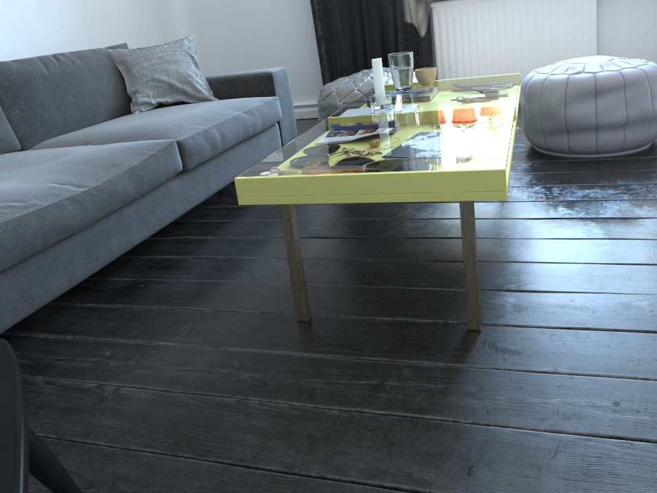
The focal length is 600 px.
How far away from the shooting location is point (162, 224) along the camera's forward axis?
212 cm

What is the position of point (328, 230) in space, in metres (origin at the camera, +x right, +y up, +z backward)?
(0.00, 0.06, -2.12)

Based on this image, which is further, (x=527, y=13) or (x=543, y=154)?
(x=527, y=13)

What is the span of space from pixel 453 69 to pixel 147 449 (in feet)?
11.1

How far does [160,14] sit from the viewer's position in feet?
13.0

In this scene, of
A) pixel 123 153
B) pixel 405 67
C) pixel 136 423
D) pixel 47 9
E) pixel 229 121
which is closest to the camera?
pixel 136 423

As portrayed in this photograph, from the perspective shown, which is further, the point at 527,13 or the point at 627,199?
the point at 527,13

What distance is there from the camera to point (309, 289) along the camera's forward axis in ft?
5.61

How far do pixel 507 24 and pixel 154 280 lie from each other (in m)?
2.90

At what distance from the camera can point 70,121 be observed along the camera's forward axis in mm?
2622

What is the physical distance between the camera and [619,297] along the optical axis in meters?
1.46

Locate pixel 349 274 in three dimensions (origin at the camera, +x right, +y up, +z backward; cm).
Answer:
(6, -8, -177)

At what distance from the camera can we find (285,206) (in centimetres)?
143

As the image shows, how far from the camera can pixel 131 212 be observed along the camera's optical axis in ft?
6.42

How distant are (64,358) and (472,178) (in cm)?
108

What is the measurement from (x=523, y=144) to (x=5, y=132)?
229 cm

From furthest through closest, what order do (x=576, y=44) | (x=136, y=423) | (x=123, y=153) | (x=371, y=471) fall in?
1. (x=576, y=44)
2. (x=123, y=153)
3. (x=136, y=423)
4. (x=371, y=471)

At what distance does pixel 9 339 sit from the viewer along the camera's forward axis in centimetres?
167

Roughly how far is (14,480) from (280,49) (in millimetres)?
4019

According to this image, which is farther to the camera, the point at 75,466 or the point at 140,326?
the point at 140,326

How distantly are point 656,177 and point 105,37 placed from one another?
3.00 m

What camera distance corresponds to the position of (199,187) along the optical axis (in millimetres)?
2339

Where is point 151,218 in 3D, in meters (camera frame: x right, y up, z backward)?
(-0.61, 0.10, -2.06)
